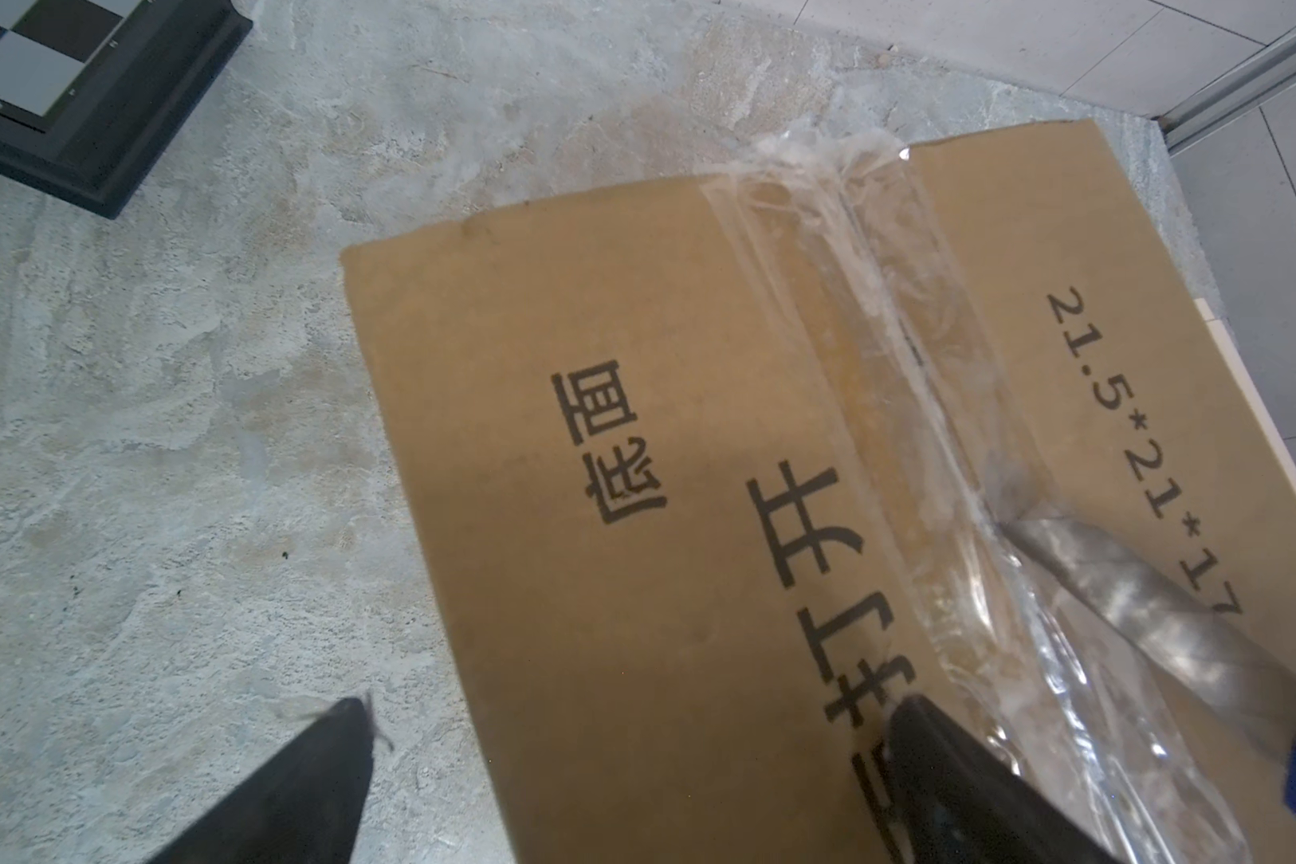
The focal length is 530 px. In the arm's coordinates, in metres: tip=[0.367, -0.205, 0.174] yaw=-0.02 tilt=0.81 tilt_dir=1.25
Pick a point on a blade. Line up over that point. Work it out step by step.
Blade: at (1240, 681)
Where the gripper would land: (623, 727)
Error right in the picture ~ 0.129 m
Error up in the picture ~ 0.004 m
Picture right, in the arm's axes = (cos(yaw), sin(yaw)) = (cos(-0.02), sin(-0.02)) = (1.000, -0.020)
Picture up, in the arm's axes = (-sin(yaw), cos(yaw)) = (0.020, 1.000)
Move = error right * picture right + error up * picture up = 0.129 * (1.000, -0.020) + 0.004 * (0.020, 1.000) = (0.129, 0.001) m
Target = tip + move = (0.367, -0.205) + (0.129, 0.001) = (0.496, -0.204) m
Distance to move = sqrt(0.129**2 + 0.001**2) = 0.129 m
Lined up before the move (within 0.02 m)? 0.129 >= 0.02, so no
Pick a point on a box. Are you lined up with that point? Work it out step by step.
Box: at (980, 369)
Where the gripper would land: (623, 727)
Error right in the picture ~ 0.080 m
Error up in the picture ~ 0.066 m
Picture right, in the arm's axes = (cos(yaw), sin(yaw)) = (cos(-0.02), sin(-0.02)) = (1.000, -0.020)
Picture up, in the arm's axes = (-sin(yaw), cos(yaw)) = (0.020, 1.000)
Move = error right * picture right + error up * picture up = 0.080 * (1.000, -0.020) + 0.066 * (0.020, 1.000) = (0.081, 0.064) m
Target = tip + move = (0.367, -0.205) + (0.081, 0.064) = (0.448, -0.141) m
Distance to move = sqrt(0.081**2 + 0.064**2) = 0.103 m
Lined up (within 0.02 m)? 0.103 >= 0.02, so no
